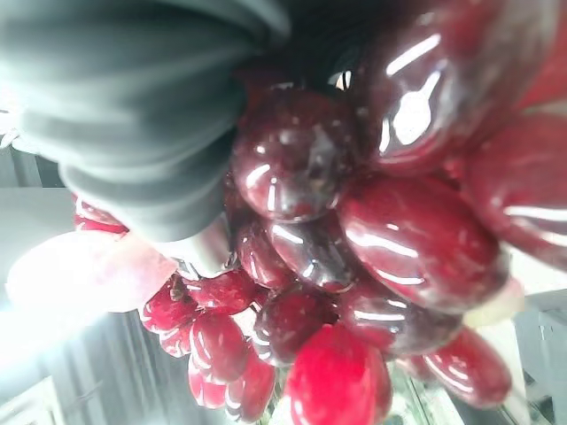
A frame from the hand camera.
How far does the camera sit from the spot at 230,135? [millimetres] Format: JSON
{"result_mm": 68}
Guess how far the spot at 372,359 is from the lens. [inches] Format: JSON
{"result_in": 3.0}
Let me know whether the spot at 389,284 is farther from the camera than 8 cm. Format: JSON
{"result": false}
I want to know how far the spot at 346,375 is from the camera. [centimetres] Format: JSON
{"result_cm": 7.4}
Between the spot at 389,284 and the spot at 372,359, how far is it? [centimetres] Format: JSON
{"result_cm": 2.7}
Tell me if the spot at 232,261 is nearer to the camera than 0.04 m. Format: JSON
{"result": false}
